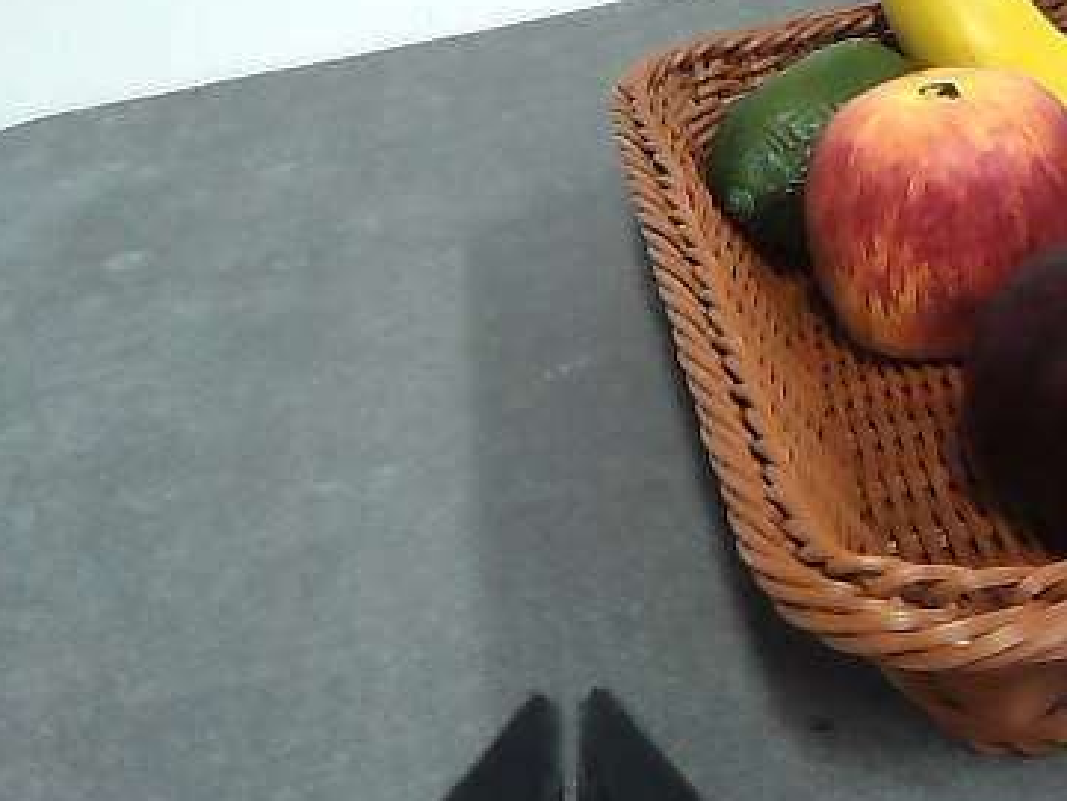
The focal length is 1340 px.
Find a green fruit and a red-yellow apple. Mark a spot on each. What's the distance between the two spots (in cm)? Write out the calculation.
Green fruit: pixel (769, 128), depth ≈ 38.3 cm
Red-yellow apple: pixel (947, 172), depth ≈ 31.5 cm
Difference across the image ≈ 4.0 cm
Depth difference = 38.3 - 31.5 = 6.8 cm
Total distance = √(difference across the image² + depth difference²) = √(4.0² + 6.8²) = 7.9 cm
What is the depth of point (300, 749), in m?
0.291
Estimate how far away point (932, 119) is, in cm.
32.1
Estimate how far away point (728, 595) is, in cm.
30.7
